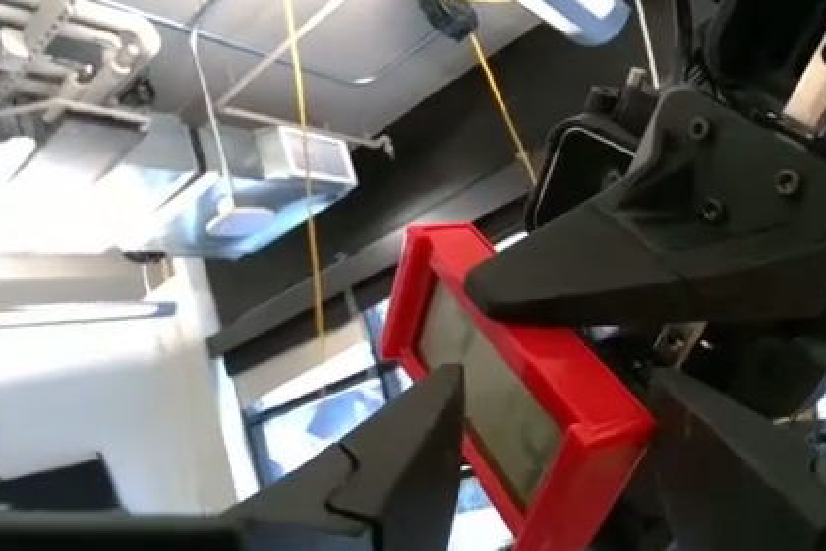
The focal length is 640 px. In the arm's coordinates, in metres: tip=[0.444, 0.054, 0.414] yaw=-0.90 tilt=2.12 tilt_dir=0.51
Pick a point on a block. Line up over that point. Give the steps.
Block: at (520, 404)
Where the gripper would land: (554, 392)
Gap right in the picture ≈ -0.006 m
Gap up in the picture ≈ 0.004 m
Picture right, in the arm's axes = (cos(yaw), sin(yaw)) = (cos(-0.90), sin(-0.90)) = (0.622, -0.783)
Picture up, in the arm's axes = (-sin(yaw), cos(yaw)) = (0.783, 0.622)
Move = gap right · picture right + gap up · picture up = -0.006 · (0.622, -0.783) + 0.004 · (0.783, 0.622) = (-0.001, 0.007) m
New position = tip + move = (0.444, 0.054) + (-0.001, 0.007) = (0.443, 0.061) m
Length of the move = √((-0.001)² + 0.007²) = 0.007 m
Lined up already (within 0.02 m)? 0.007 < 0.02, so yes
